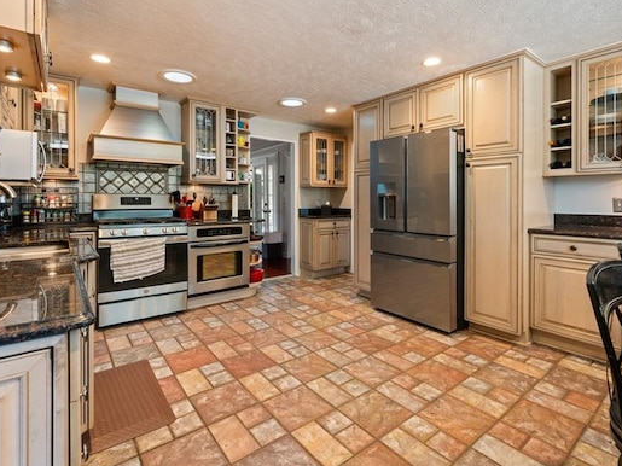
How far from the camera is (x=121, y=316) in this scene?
10.8 feet

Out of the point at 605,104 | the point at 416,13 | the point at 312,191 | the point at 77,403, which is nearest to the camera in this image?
the point at 77,403

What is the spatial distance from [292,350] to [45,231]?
2158mm

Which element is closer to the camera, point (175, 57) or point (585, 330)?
point (585, 330)

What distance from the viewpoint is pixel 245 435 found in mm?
1720

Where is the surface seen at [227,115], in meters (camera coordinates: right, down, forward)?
(-0.97, -1.39, 4.27)

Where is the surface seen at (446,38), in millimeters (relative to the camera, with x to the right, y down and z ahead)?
(930, -1334, 2377)

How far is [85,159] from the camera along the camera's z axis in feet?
12.1

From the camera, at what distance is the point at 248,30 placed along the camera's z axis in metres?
2.39

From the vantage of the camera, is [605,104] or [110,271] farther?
[110,271]

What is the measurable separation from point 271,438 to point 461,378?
1.23 metres

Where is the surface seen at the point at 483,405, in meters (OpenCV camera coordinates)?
(0.94, 0.94, 1.88)

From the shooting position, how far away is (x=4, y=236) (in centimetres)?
251

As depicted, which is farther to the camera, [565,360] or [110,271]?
[110,271]

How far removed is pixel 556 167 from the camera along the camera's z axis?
2.77m

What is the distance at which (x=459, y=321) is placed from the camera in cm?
297

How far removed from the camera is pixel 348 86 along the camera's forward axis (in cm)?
342

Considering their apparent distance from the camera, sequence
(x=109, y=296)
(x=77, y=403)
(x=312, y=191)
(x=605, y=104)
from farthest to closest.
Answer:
(x=312, y=191), (x=109, y=296), (x=605, y=104), (x=77, y=403)

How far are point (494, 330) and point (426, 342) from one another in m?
0.59

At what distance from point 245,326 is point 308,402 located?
1.36m

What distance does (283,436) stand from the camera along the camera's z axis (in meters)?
1.70

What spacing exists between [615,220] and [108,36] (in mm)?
4006

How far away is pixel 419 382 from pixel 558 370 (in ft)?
3.17
